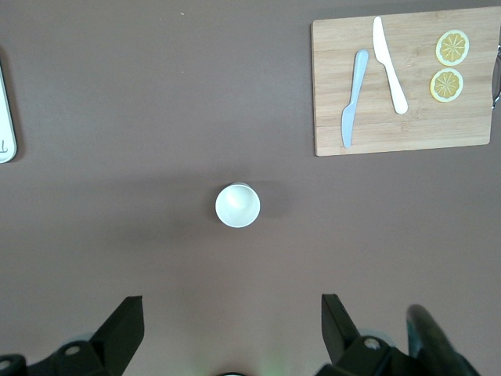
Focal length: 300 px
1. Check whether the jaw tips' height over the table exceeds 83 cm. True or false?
False
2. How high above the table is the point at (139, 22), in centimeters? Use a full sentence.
Measured up from the table, the point at (139, 22) is at 0.0 cm.
